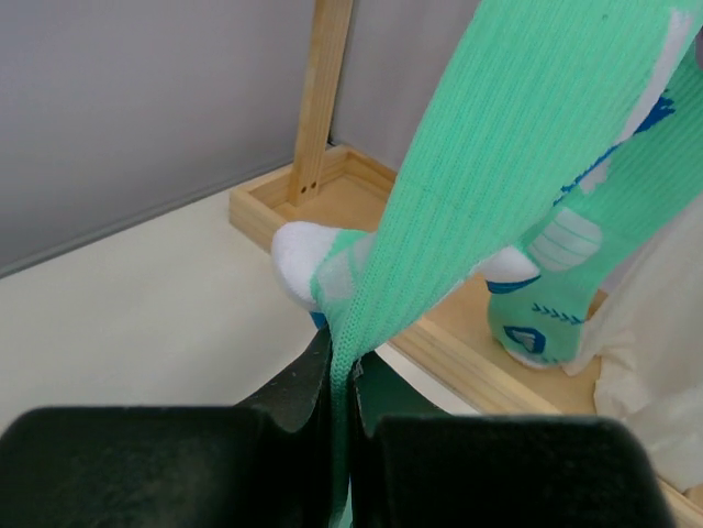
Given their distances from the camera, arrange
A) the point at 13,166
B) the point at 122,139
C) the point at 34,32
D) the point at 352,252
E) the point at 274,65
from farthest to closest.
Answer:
the point at 274,65 > the point at 122,139 > the point at 13,166 > the point at 34,32 > the point at 352,252

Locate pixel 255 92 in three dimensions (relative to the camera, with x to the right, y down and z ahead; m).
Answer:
(-0.150, -0.273, 0.669)

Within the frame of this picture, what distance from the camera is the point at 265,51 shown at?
0.64 meters

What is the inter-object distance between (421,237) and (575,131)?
5.7 centimetres

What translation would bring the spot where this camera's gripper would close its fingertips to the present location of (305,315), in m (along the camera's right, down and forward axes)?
(-0.047, 0.033, 0.331)

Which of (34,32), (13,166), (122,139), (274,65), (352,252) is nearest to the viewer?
(352,252)

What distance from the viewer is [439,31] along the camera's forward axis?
2.091ft

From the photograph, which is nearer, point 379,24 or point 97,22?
point 97,22

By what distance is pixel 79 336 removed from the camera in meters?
0.41

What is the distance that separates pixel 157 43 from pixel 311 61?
0.19 metres

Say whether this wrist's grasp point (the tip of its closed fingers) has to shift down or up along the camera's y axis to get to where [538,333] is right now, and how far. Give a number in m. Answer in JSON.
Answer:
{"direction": "down", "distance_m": 0.045}

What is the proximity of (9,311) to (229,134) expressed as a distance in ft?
1.28

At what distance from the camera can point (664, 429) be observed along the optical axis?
0.35 meters

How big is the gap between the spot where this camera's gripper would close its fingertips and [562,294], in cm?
28.4

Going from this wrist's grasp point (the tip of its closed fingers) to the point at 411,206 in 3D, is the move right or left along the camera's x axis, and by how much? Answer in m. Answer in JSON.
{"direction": "right", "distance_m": 0.019}

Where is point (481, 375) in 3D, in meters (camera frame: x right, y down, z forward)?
(0.126, 0.104, 0.414)

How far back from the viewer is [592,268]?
1.079 feet

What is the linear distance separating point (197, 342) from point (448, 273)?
36.9 centimetres

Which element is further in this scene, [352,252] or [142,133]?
[142,133]

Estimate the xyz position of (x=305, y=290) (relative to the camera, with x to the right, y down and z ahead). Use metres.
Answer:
(-0.015, 0.007, 0.139)

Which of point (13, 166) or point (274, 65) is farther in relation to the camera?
point (274, 65)

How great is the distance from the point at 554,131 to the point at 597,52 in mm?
24

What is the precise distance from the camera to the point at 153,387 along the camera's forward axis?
382mm

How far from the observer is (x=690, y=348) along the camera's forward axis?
1.227 feet

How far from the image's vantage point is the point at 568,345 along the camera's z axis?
1.365 feet

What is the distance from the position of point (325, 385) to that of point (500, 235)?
6.3cm

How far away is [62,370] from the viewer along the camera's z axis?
0.38 metres
